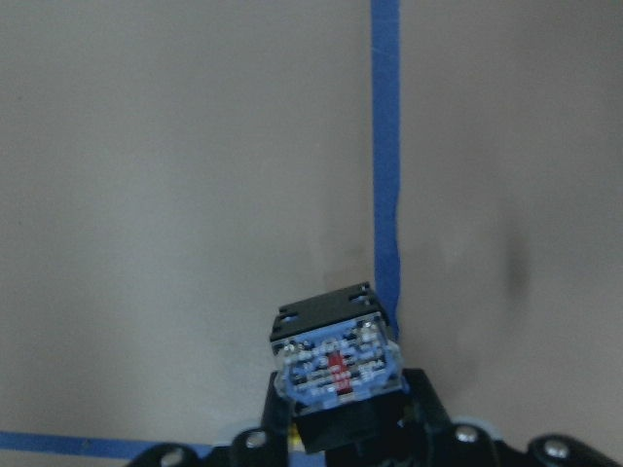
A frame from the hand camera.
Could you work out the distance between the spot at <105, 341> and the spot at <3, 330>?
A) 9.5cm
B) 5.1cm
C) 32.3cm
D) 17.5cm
B
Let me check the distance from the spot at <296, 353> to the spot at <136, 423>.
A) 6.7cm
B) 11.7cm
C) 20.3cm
B
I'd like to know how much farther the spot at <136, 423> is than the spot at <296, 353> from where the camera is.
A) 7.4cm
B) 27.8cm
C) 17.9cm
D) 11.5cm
A
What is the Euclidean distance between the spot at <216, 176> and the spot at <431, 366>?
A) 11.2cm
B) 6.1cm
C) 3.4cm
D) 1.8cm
A
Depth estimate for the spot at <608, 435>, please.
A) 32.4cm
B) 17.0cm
B
